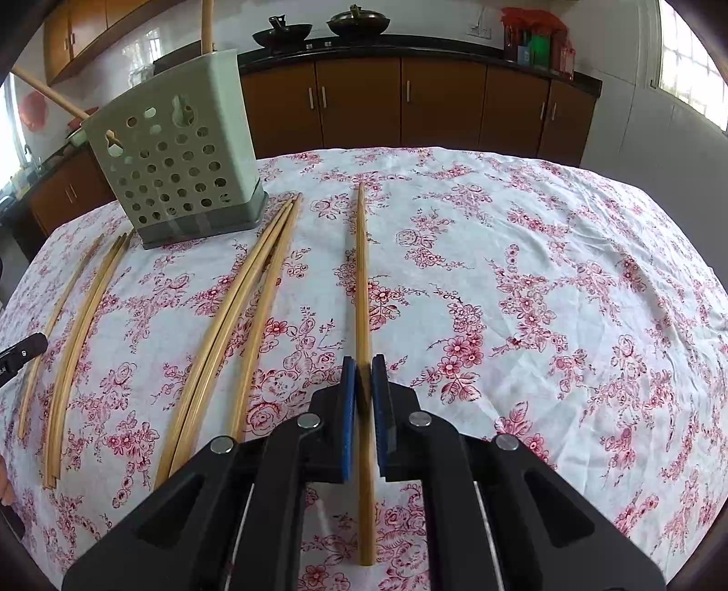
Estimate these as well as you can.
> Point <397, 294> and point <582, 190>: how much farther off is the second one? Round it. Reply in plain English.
10 cm.
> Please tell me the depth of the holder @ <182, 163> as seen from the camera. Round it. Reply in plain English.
15 cm, roughly.
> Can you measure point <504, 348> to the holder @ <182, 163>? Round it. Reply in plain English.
Estimated: 24 cm.
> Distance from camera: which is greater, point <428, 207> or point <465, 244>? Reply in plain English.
The farther one is point <428, 207>.
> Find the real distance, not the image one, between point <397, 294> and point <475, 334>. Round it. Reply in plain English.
roughly 5 cm
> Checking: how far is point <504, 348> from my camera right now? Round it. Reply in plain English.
13 cm from the camera.
